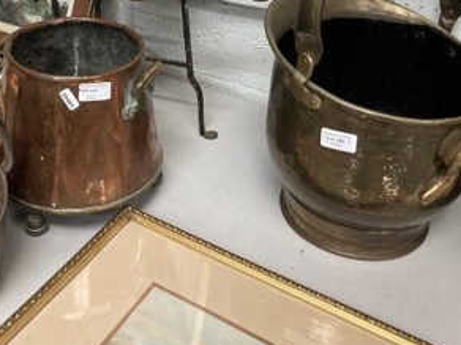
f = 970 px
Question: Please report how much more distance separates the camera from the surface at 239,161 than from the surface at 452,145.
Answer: 1.3 ft

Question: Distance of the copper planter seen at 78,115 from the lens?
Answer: 4.4 ft

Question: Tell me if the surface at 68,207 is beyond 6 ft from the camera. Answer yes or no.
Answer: no

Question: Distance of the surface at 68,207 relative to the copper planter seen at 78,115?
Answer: 0.5 ft

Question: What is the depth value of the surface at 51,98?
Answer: 4.4 ft

